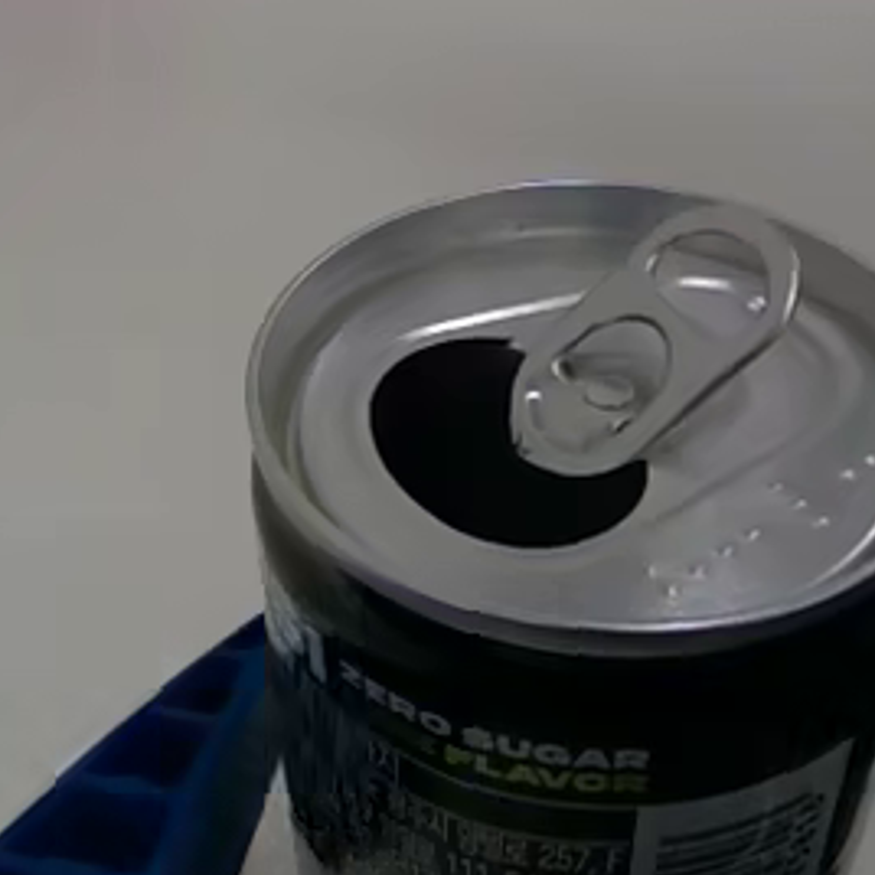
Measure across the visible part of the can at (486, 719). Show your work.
Real span ≈ 4.7 cm
Edges: (269, 665), (861, 813)
Apparent span = √((861 - 269)² + (813 - 665)²) = 610 px
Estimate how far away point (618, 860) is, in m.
0.09
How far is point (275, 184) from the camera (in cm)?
32.0
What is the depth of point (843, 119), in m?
0.37
